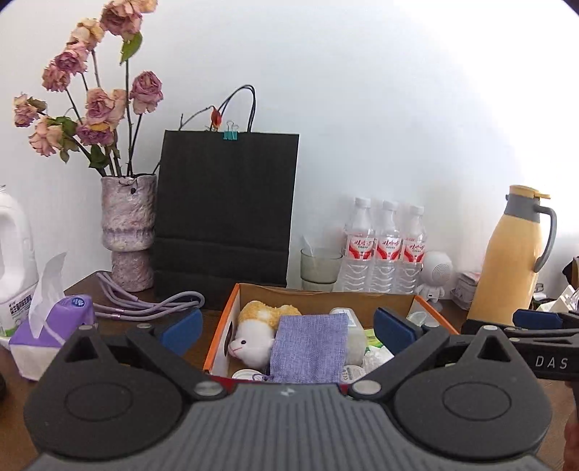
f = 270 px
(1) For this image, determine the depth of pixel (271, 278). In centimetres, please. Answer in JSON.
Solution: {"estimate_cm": 48.1}
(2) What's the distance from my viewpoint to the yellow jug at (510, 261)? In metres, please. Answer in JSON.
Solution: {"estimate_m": 0.393}
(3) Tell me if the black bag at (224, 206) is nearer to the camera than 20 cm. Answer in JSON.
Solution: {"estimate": false}
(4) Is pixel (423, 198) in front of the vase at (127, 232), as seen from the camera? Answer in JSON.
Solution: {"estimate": false}
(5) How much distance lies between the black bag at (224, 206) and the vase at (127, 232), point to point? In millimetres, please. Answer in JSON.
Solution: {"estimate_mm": 205}
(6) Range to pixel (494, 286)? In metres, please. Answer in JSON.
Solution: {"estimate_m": 0.424}
